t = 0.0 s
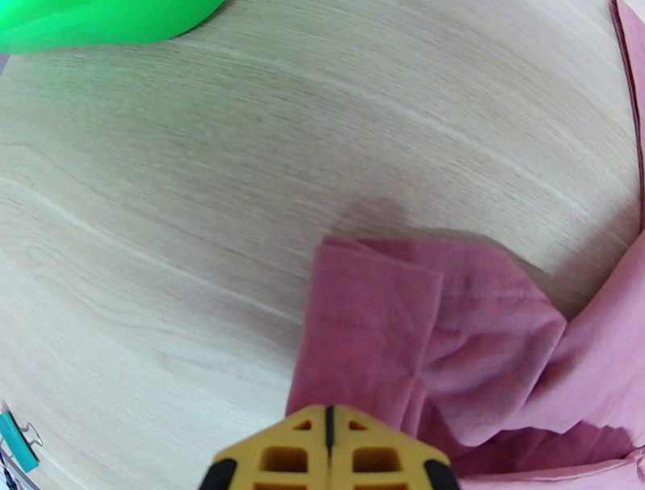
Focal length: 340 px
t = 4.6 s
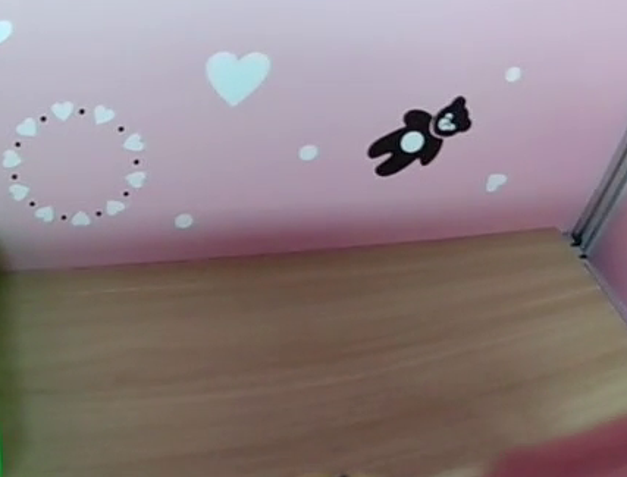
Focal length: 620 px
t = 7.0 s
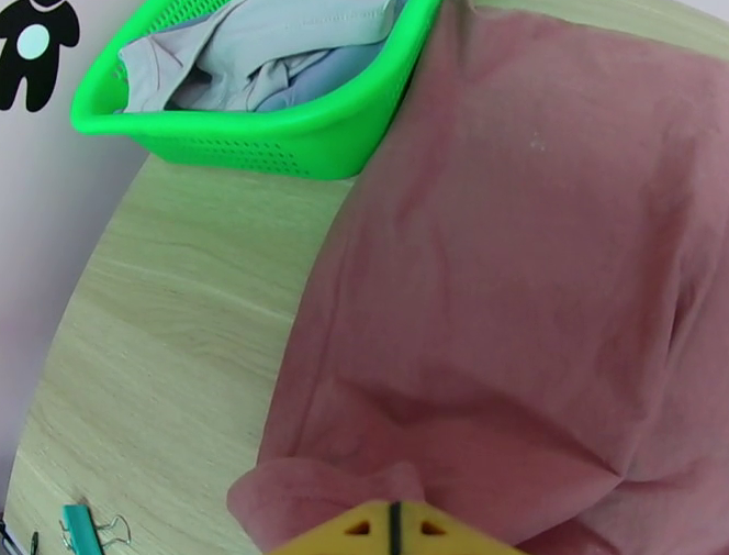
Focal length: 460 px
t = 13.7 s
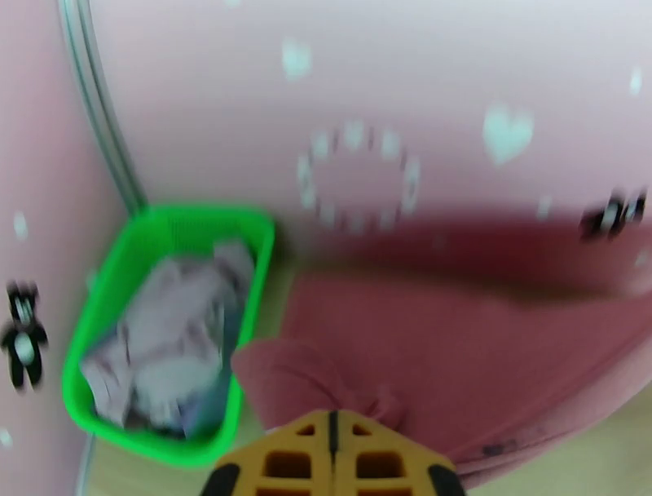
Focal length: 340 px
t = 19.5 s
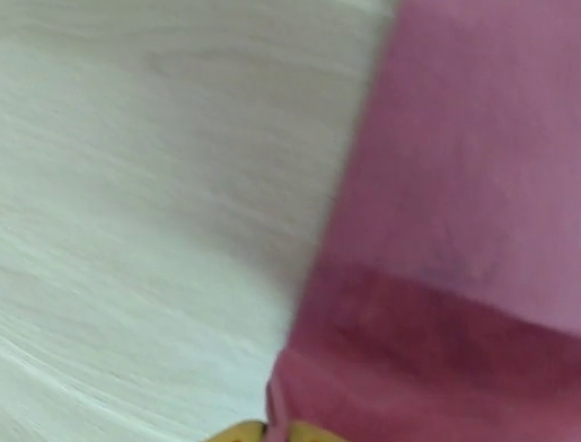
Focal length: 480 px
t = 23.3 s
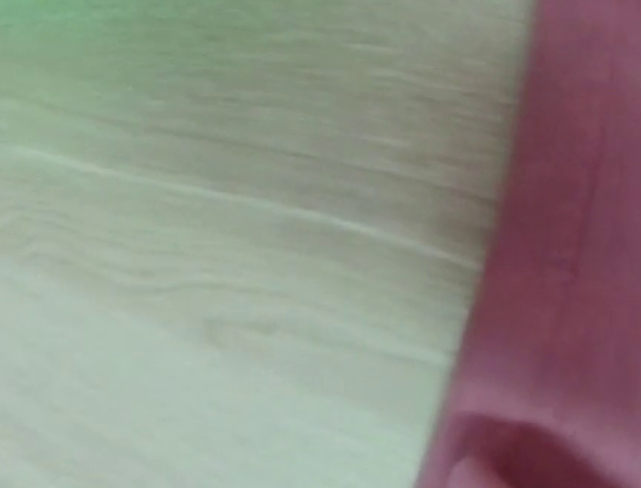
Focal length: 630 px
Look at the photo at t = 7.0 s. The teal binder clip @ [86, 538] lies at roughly twenty-two centimetres from the camera.
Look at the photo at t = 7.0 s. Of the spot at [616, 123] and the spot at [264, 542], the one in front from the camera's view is the spot at [264, 542].
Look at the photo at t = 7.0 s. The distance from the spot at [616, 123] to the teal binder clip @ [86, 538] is forty-four centimetres.
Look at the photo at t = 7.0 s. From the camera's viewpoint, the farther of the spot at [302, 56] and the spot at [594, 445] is the spot at [302, 56].
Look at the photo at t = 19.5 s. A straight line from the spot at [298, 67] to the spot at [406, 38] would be four centimetres long.
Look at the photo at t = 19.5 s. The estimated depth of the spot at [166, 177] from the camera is seventeen centimetres.
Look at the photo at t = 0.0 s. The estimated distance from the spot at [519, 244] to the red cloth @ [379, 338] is seven centimetres.
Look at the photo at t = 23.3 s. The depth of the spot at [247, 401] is eighteen centimetres.
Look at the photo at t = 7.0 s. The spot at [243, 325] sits twenty-seven centimetres from the camera.
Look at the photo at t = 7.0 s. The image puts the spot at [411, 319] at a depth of twenty-three centimetres.
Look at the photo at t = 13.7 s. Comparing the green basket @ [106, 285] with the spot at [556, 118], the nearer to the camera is the spot at [556, 118].
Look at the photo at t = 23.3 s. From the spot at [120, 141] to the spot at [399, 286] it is eleven centimetres.
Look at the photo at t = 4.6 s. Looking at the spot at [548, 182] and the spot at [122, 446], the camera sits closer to the spot at [122, 446].
